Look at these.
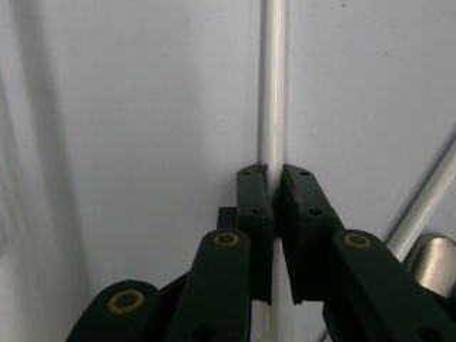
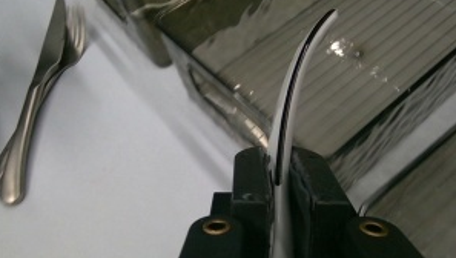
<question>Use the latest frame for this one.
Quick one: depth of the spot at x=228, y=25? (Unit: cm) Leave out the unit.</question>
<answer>27.2</answer>
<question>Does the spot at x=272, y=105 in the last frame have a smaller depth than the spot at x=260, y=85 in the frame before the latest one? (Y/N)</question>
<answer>N.</answer>
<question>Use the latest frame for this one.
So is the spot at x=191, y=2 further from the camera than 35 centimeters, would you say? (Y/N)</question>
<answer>N.</answer>
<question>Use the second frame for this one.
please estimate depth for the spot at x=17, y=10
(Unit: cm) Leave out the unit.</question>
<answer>41.0</answer>
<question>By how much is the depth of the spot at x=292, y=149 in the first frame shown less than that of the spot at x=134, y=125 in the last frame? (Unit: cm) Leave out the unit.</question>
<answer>17.3</answer>
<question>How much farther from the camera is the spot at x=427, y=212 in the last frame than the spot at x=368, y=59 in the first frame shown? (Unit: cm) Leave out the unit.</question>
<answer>9.4</answer>
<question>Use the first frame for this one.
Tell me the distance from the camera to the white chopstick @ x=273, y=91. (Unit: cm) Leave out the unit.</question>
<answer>10.5</answer>
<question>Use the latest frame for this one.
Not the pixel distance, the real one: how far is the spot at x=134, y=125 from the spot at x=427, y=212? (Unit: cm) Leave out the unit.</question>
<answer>22.4</answer>
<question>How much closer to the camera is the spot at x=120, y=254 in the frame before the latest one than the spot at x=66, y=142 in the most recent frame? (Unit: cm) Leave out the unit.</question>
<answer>16.8</answer>
